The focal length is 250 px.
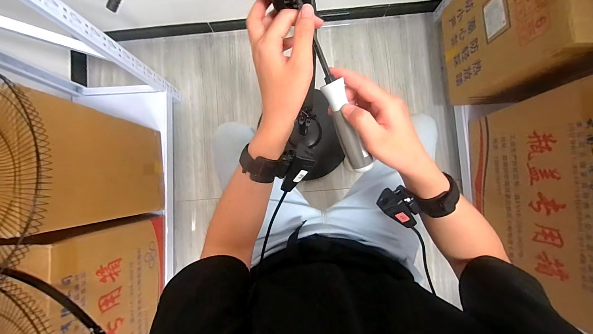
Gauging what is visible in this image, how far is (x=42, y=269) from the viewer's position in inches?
21.11

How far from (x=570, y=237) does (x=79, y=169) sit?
125.3 cm

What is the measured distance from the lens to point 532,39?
646 mm

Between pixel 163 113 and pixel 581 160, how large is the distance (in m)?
1.326

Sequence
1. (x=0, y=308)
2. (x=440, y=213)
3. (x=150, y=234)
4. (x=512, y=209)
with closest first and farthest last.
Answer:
(x=440, y=213), (x=0, y=308), (x=512, y=209), (x=150, y=234)

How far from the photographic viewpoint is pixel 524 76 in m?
0.705

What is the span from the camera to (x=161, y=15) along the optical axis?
1095 millimetres

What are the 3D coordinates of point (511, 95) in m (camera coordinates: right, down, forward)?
(0.667, -0.222, 0.775)

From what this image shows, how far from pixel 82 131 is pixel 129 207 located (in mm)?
299

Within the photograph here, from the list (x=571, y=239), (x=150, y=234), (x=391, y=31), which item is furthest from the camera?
(x=391, y=31)

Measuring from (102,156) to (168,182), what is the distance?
1.071ft

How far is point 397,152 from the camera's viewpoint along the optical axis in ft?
0.910

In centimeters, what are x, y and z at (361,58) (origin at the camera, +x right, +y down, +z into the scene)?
(31.2, -51.6, 118.9)

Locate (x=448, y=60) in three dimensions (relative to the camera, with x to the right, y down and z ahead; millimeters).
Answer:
(615, -431, 1011)

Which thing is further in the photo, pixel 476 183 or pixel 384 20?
pixel 384 20

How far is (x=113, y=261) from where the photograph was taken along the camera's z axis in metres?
0.736

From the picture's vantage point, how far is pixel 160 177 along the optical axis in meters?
1.001

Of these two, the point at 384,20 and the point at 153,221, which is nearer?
the point at 153,221

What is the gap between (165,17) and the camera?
3.629ft

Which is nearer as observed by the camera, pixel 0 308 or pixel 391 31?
pixel 0 308

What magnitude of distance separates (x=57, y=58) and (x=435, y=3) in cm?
165.0

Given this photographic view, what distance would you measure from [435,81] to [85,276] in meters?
1.470

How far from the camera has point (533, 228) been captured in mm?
721
